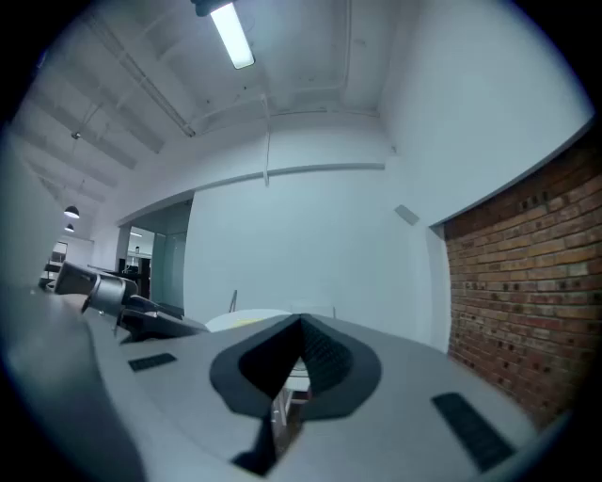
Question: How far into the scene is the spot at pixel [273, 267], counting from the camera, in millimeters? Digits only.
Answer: 1202

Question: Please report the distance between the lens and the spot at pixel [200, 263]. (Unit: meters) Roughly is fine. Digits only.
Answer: 1.30

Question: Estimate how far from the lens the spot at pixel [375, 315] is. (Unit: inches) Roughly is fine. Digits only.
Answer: 40

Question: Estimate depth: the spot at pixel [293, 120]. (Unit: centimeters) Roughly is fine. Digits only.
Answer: 147

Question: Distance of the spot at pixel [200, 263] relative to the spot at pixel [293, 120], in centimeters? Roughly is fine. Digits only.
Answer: 200

